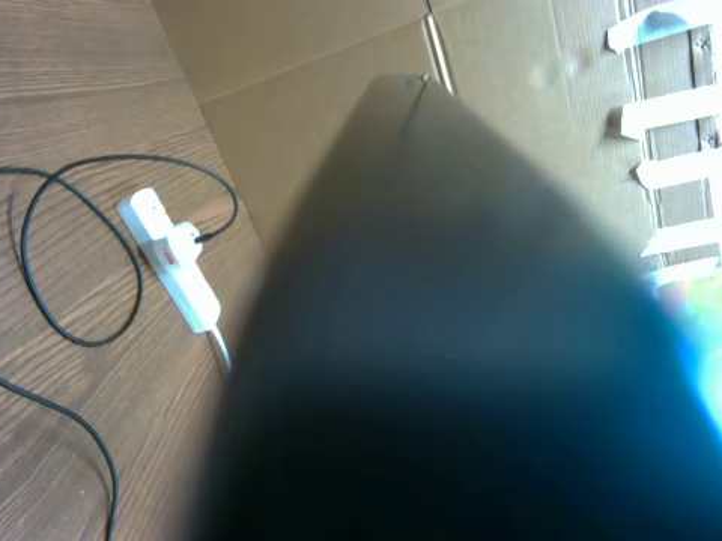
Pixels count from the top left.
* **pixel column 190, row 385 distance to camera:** 64 cm.
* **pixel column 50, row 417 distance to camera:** 43 cm.
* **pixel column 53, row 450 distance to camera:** 43 cm.
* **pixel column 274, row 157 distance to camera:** 93 cm.
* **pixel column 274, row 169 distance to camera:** 94 cm.
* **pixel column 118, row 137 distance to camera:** 64 cm.
